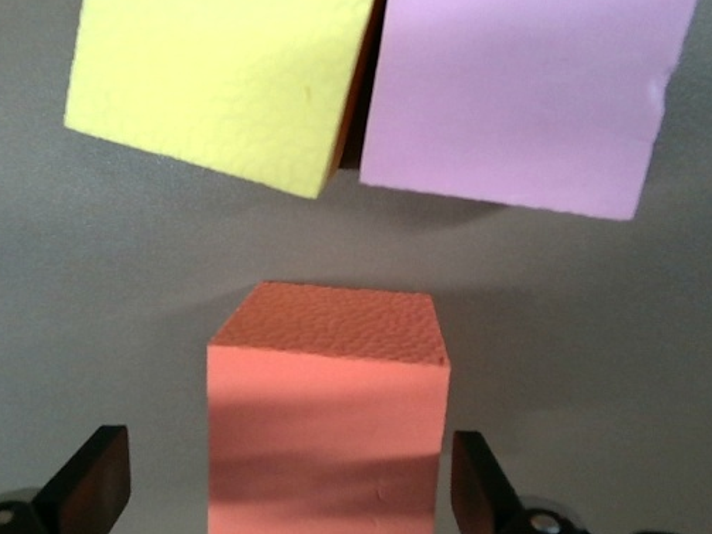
Q: how much do i slide the jaws over and up or down so they're lined up on the orange block at (329, 376)
Answer in cm. Leave out the unit. Positive means right and down.
A: [1.1, -3.5]
Q: Say whether the arm needs to shift left or right to align with the pink block at (537, 19).
A: right
